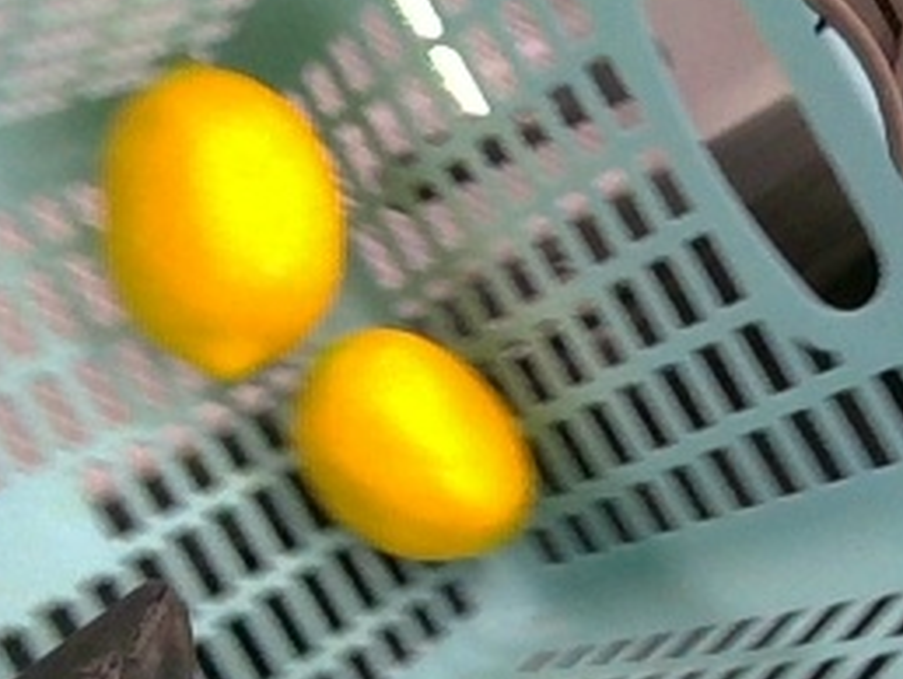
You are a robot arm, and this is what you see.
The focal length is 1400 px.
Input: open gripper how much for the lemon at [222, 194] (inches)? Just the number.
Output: 2.5
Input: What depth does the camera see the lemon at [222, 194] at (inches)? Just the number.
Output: 14.6
